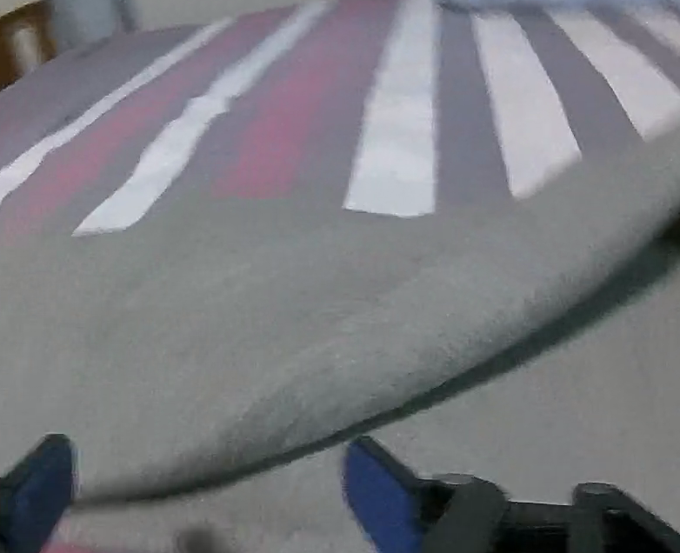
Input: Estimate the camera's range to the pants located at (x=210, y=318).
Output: ~30.0 centimeters
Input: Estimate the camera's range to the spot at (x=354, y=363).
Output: ~24.6 centimeters
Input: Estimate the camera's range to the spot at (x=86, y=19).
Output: ~153.7 centimeters
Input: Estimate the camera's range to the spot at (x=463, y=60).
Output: ~59.2 centimeters
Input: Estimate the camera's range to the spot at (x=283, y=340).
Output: ~27.5 centimeters
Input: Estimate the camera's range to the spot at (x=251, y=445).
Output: ~22.6 centimeters
